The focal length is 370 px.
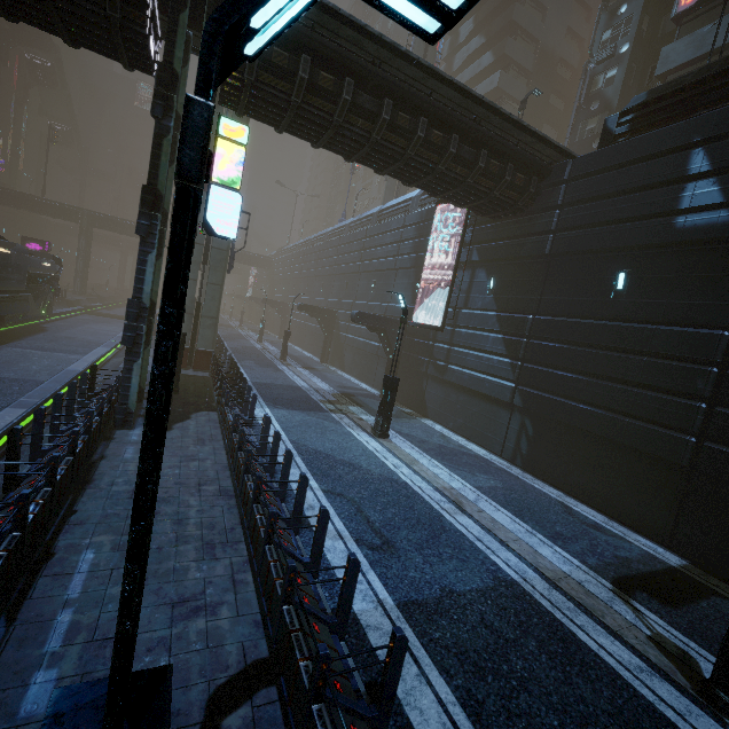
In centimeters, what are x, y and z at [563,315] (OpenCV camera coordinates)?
(745, -182, 1374)

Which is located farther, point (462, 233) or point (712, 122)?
point (462, 233)

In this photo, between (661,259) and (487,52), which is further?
(487,52)

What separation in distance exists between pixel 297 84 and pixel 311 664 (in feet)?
42.3

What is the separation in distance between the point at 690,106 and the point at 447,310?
34.9 feet

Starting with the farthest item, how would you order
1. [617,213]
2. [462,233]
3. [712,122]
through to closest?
[462,233], [617,213], [712,122]

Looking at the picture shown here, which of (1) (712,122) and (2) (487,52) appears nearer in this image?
(1) (712,122)

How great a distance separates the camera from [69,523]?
6235 mm

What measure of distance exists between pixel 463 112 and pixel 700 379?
11060 millimetres

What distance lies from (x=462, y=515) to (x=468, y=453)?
5685 mm

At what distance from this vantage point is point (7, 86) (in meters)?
74.3

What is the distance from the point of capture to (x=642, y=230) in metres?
11.3

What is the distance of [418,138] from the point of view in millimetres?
12087

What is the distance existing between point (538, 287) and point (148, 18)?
47.7 feet

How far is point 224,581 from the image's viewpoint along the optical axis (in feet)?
18.5

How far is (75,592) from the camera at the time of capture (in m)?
4.94

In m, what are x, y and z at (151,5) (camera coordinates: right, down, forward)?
(-5.36, -9.07, 9.29)

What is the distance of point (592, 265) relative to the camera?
12790 millimetres

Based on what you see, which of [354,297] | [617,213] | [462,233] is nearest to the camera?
[617,213]

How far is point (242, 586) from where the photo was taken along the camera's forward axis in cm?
563

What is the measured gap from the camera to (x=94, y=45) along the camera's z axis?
388 inches

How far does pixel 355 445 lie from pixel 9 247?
2958 inches

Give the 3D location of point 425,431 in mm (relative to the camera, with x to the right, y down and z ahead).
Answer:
(2840, 3103, 16942)
